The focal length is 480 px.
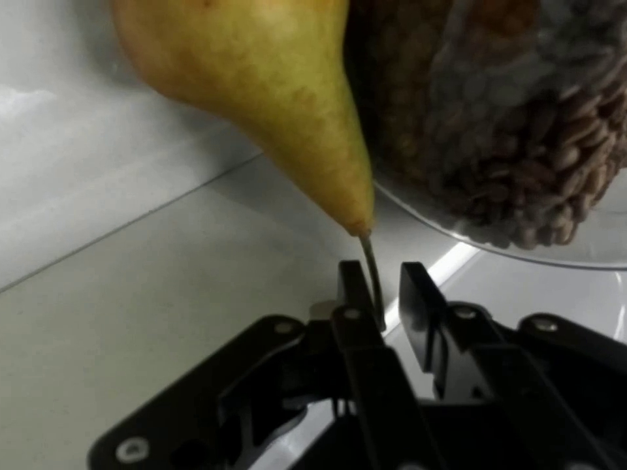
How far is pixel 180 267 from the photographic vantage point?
0.601 ft

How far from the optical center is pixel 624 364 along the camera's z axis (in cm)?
10.6

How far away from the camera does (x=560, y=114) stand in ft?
0.406

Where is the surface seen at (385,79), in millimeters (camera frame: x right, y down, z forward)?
(23, -50, 156)

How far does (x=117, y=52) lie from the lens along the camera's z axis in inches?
6.02

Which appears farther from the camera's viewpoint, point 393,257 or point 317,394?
point 393,257

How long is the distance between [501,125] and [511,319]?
0.328 feet

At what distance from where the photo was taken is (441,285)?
0.208 m

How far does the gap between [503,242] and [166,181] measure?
133 mm

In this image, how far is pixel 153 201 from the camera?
0.199 m

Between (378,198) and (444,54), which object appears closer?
(444,54)

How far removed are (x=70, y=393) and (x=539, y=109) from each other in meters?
0.158

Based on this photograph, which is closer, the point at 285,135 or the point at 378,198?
the point at 285,135

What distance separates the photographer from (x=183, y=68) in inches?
4.89

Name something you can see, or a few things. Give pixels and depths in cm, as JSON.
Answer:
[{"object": "yellow-green pear", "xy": [267, 79], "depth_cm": 12.6}]

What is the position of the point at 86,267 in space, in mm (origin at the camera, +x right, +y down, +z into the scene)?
(-86, 13, 179)

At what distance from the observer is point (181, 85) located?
0.131 metres

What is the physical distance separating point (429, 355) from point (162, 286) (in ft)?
0.322
